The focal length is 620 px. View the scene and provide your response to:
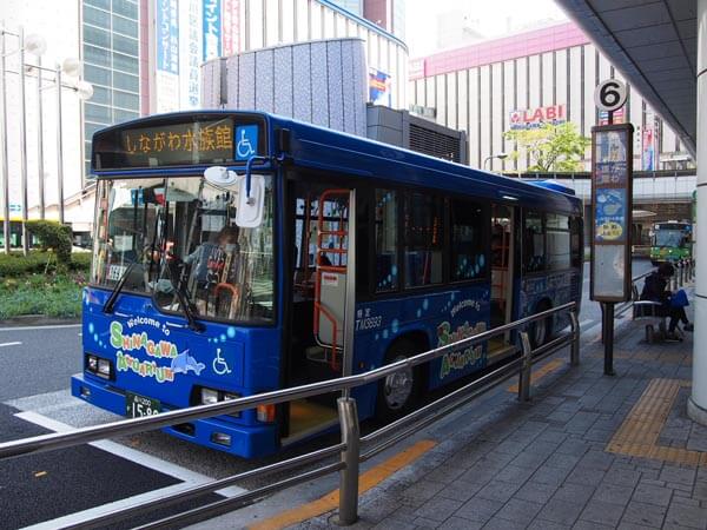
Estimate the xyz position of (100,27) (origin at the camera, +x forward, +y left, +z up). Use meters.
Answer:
(40.31, 16.45, 15.45)

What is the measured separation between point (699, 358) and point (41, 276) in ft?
51.0

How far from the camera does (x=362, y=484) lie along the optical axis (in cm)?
419

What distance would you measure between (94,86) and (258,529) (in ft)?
134

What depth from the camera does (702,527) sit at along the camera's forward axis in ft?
11.4

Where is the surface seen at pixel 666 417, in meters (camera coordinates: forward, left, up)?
(5.67, -2.86, -1.40)

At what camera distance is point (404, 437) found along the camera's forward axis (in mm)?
4387

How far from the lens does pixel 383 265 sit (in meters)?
5.58

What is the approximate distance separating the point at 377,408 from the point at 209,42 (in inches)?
1767

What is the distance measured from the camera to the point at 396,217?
5766 millimetres

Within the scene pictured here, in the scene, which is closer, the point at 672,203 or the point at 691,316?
the point at 691,316

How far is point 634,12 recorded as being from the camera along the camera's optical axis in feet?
23.0

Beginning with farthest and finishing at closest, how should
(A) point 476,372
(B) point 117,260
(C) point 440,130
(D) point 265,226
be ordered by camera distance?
(C) point 440,130 > (A) point 476,372 > (B) point 117,260 > (D) point 265,226

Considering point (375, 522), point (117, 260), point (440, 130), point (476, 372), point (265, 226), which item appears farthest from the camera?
point (440, 130)

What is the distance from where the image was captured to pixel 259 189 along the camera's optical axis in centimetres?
425

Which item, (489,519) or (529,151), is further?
(529,151)

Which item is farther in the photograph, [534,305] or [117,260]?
[534,305]

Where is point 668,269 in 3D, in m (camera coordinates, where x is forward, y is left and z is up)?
(10.47, -5.33, -0.07)

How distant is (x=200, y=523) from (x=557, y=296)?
7978 millimetres

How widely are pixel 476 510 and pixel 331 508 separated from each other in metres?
0.88

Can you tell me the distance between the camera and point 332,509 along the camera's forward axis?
3.78 m

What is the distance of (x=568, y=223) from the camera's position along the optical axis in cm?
1088

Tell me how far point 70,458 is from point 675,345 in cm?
869
